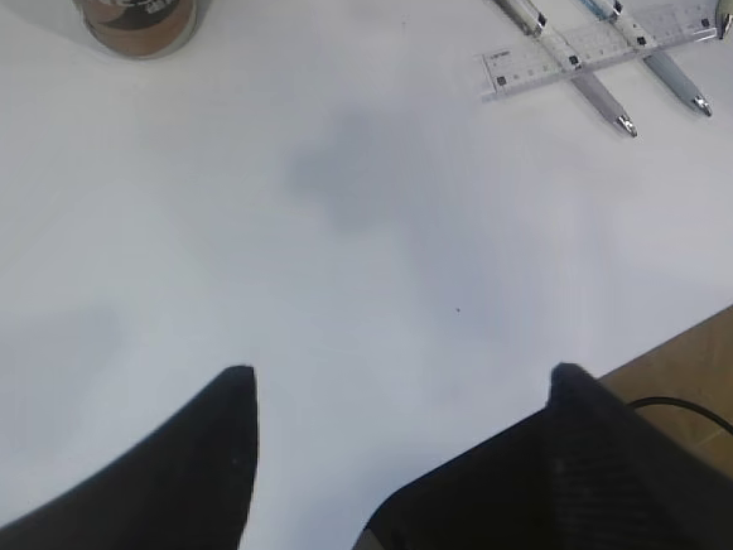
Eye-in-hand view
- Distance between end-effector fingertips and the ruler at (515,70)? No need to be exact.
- Distance is 30 centimeters.
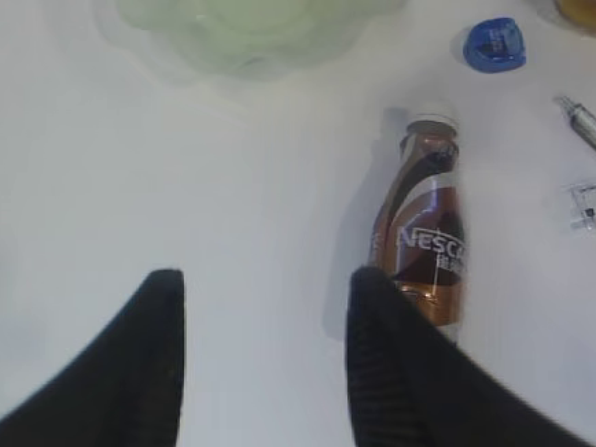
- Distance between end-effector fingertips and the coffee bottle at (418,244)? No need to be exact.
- Distance is 30 centimeters.
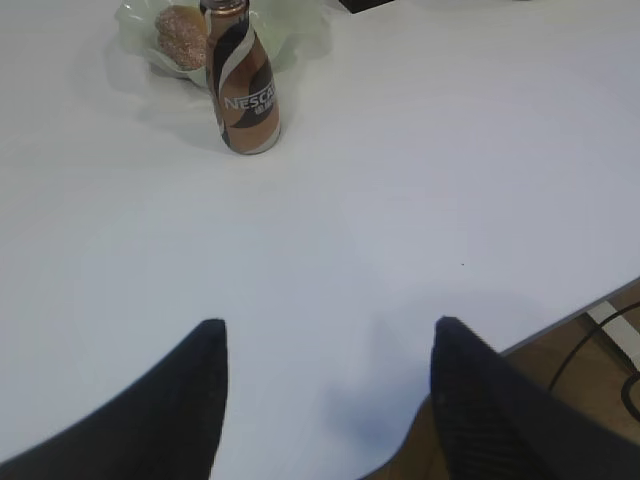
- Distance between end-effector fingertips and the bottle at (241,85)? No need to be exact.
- Distance is 32 centimeters.
